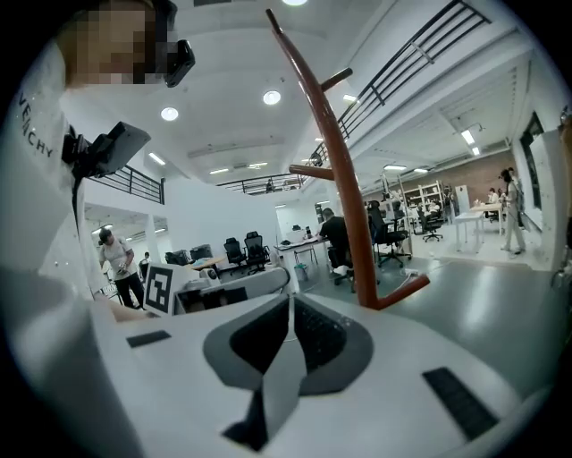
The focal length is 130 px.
### Estimate how far from the lens the point at x=380, y=261 is. (Unit: feet)
7.5 ft

### Can you tell how far the point at x=334, y=199 is from the camera? (Unit: feet)
13.8 ft

### Is it the point at x=180, y=191 or the point at x=319, y=279 that's farther from the camera?
the point at x=180, y=191

### How far away does the point at x=395, y=272 sit from the point where this was shot? (Unit: feet)
5.9 ft

### Say whether the point at x=348, y=276 sits closer to the lens than the point at x=178, y=162 does.
yes

